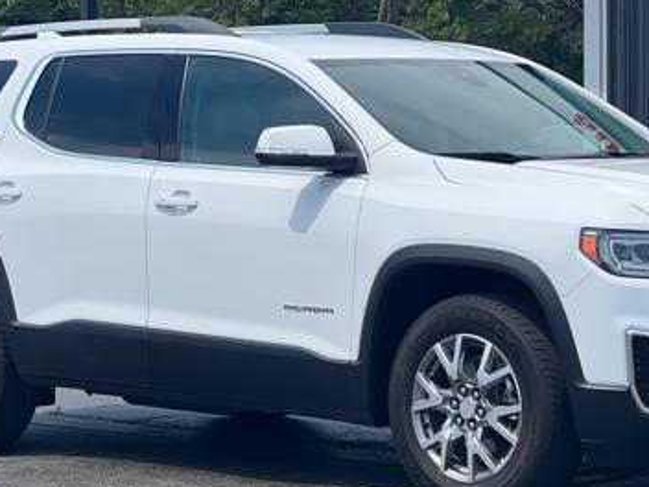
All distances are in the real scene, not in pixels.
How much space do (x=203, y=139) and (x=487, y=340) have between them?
6.03 feet

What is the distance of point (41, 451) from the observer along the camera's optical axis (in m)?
10.3

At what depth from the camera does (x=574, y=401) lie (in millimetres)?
7689

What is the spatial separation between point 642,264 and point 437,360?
956 mm

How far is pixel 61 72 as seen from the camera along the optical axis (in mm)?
9869

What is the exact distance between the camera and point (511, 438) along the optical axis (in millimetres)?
7885

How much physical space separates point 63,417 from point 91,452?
55.4 inches

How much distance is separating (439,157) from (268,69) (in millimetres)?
1055

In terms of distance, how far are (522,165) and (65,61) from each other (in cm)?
264

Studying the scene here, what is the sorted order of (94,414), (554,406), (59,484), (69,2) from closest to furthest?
1. (554,406)
2. (59,484)
3. (94,414)
4. (69,2)

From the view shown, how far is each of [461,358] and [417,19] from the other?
169ft

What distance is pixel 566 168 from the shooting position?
8148mm

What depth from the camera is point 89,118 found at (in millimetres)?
9602

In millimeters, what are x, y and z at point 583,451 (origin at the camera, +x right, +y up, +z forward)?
(969, -776, 7802)

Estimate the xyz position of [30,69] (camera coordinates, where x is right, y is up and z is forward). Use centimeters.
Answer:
(-140, 83, 998)

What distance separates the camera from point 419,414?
8163 mm

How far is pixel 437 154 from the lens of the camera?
844 cm

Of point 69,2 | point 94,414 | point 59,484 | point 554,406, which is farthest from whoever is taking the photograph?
point 69,2

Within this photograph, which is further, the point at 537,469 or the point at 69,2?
the point at 69,2

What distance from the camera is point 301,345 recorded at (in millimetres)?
8576

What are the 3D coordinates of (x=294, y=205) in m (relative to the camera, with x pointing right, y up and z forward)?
(-0.13, 0.16, 8.60)

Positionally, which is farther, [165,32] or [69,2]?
[69,2]

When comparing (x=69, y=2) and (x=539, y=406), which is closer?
(x=539, y=406)
